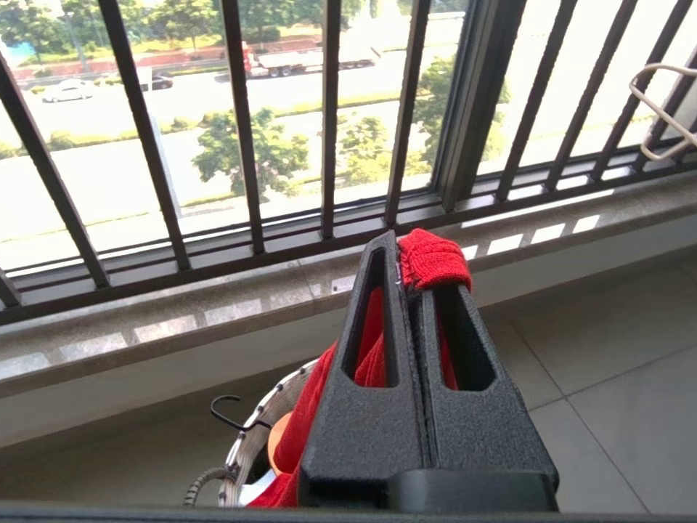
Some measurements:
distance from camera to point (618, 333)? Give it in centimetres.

118.0 cm from the camera.

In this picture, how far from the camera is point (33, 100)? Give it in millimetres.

That's 591 mm.

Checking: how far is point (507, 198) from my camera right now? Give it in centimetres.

That's 99.9 cm.

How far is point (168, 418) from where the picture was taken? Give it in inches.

Close to 38.1 in.

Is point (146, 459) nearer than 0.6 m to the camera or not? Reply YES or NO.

NO

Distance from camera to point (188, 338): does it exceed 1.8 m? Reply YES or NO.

NO

